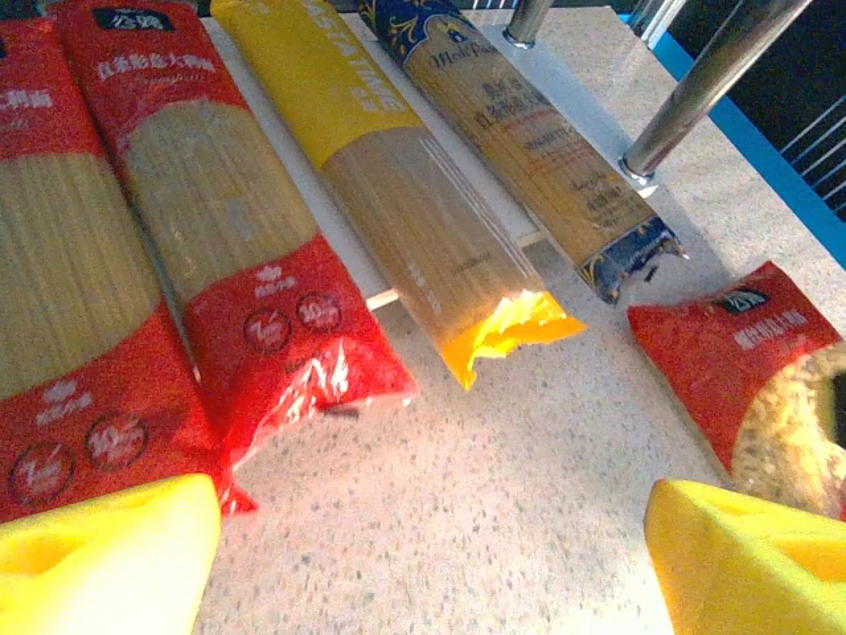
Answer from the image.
(1) Should the hand be moved left or right to match up with the red spaghetti pack at column 747, row 353?
A. right
B. left
Solution: A
(2) How far does the hand need to go straight ahead to be even with the red spaghetti pack at column 747, row 353?
A. 47.7 centimeters
B. 11.9 centimeters
C. 23.9 centimeters
Solution: C
